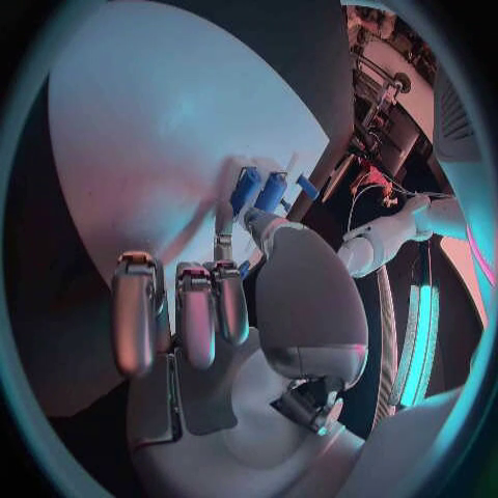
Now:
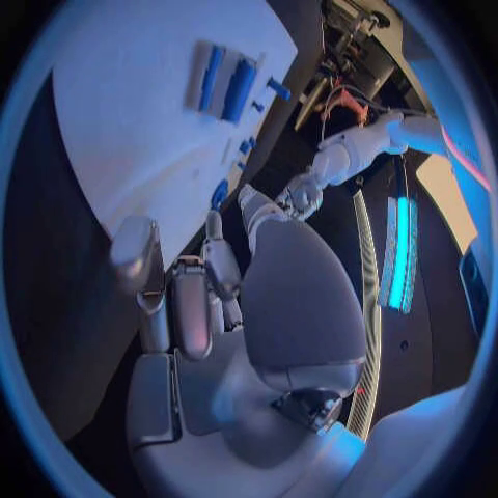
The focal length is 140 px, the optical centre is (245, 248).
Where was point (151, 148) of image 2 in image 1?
[175, 254]
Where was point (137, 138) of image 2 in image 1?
[161, 248]
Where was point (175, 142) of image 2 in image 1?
[199, 247]
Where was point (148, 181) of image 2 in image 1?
[170, 276]
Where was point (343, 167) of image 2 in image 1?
[367, 261]
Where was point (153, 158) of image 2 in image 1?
[175, 261]
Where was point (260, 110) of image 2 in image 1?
[287, 209]
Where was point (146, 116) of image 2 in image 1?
[170, 232]
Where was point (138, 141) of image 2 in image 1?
[162, 250]
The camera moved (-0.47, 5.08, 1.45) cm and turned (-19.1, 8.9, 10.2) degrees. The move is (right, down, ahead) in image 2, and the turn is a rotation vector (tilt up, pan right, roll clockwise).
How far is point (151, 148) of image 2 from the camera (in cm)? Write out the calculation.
Match in image 1: (175, 254)
Lens distortion: too large to triangulate
Depth ≈ 9.7 cm
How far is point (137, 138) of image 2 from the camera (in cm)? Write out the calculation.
Match in image 1: (161, 248)
Lens distortion: too large to triangulate
Depth ≈ 7.7 cm
